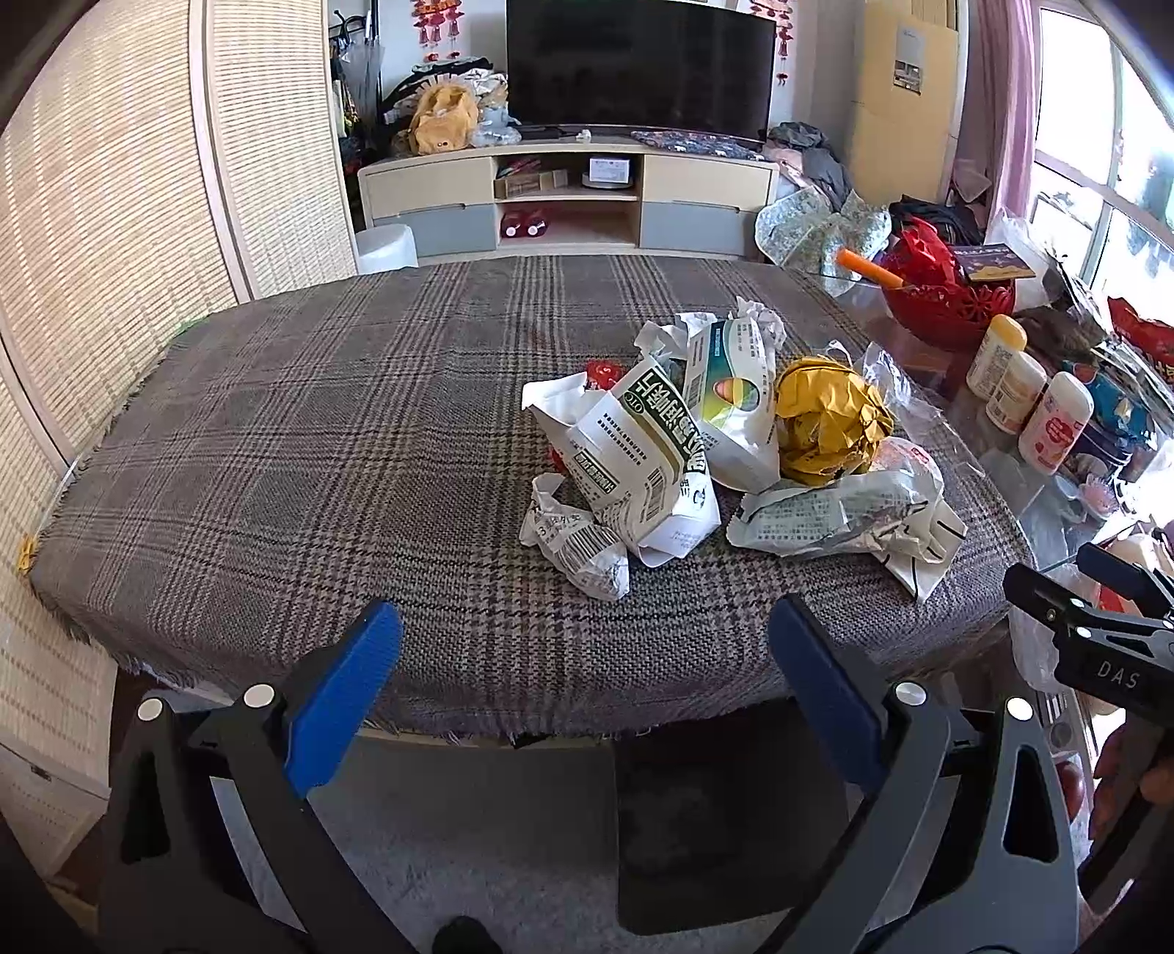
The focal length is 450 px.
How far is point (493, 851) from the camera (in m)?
0.389
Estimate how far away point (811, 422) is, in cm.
23.7
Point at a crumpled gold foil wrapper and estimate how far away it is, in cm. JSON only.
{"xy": [830, 419], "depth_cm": 22.4}
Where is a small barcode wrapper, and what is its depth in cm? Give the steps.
Location: (580, 544)
Opposite edges: (551, 563), (596, 522)
Apparent span = sqrt((596 - 551)^2 + (563 - 522)^2) = 61 px
Actual span: about 3.2 cm
Distance = focal length * actual span / apparent span = 450 * 3.2 / 61 = 23.6 cm
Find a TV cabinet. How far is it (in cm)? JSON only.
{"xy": [566, 199], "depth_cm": 137.1}
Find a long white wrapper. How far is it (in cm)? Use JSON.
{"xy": [844, 514], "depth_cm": 21.2}
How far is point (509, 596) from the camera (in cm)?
22.5
